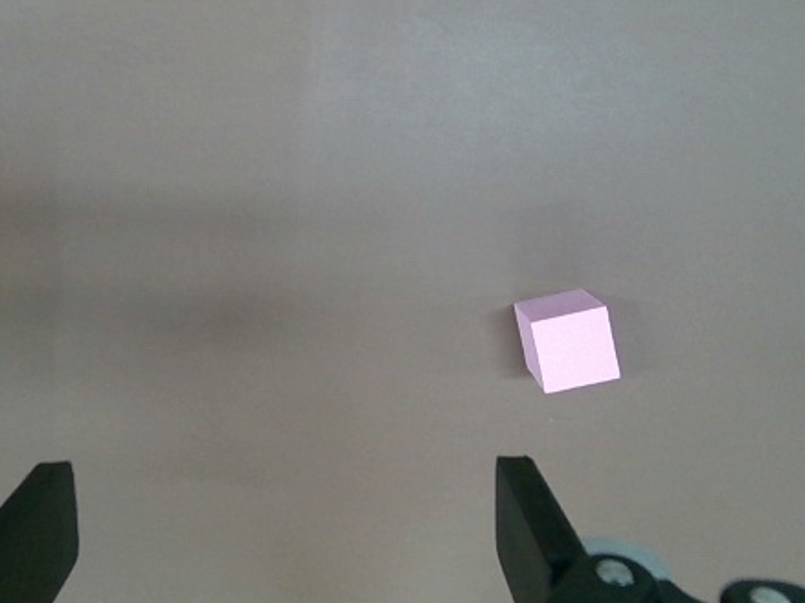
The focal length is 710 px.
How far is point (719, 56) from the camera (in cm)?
58.5
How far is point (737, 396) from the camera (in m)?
0.617
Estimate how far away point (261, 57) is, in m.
0.599
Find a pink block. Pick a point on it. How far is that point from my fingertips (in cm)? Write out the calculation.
Where the fingertips would meet: pixel (286, 471), depth ≈ 16.4 cm
Pink block: pixel (568, 342), depth ≈ 55.7 cm
Forward = object depth − fingertip depth = 55.7 − 16.4 = 39.3 cm
Right of the fingertips ≈ 19.5 cm
Down from the fingertips ≈ 4.3 cm
Distance = √(forward² + right² + down²) = √(39.3² + 19.5² + 4.3²) = 44.1 cm
